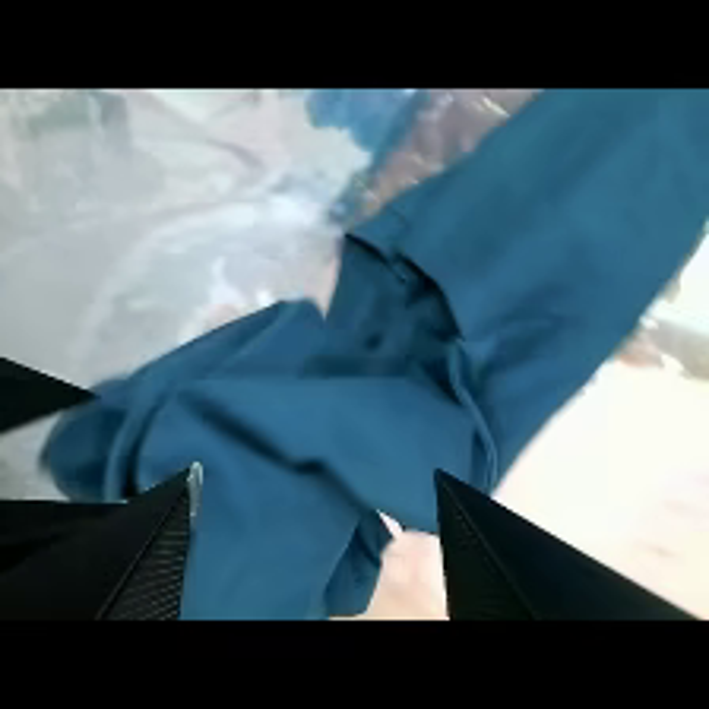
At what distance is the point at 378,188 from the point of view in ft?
1.47

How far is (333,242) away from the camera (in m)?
0.46

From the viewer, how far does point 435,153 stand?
1.419ft

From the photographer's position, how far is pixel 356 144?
1.510ft

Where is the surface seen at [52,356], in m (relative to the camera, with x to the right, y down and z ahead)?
(-0.199, -0.029, 0.565)

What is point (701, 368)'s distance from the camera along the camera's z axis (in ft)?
1.20

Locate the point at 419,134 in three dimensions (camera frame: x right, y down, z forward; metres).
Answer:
(0.067, -0.157, 0.439)

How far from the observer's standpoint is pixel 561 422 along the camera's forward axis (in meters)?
0.39

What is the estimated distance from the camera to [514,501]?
402mm

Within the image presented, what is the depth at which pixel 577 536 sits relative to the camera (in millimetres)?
386

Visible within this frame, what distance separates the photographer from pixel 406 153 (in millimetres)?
442

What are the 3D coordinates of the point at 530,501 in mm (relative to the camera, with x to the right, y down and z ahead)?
(122, 59, 398)
